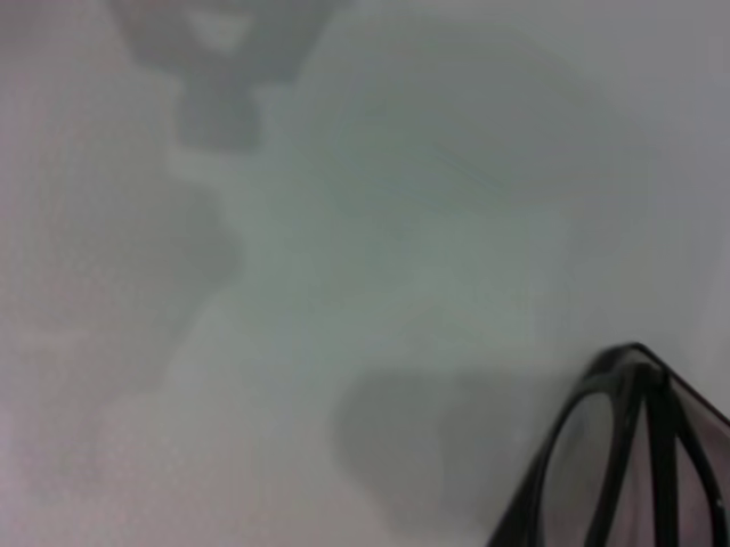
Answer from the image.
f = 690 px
Input: Camera-to-spot at pixel x=73, y=120 range in cm? Tell me briefly.
Output: That's 21.9 cm.
Input: Estimate how far the spot at pixel x=228, y=25 lies from the spot at pixel x=483, y=176 in the physical scene. Answer in cm. Tell me briefly.
Output: About 11.0 cm apart.
Input: How far away from the viewer does the spot at pixel x=467, y=38 sit in cm? Tell me briefly.
Output: Estimated at 28.2 cm.
Input: Say the depth of the spot at pixel x=228, y=25. Answer in cm. Tell me briefly.
Output: The camera is 24.4 cm from the spot at pixel x=228, y=25.
Input: The spot at pixel x=641, y=521 nearer to the lens than the spot at pixel x=607, y=143?
Output: yes
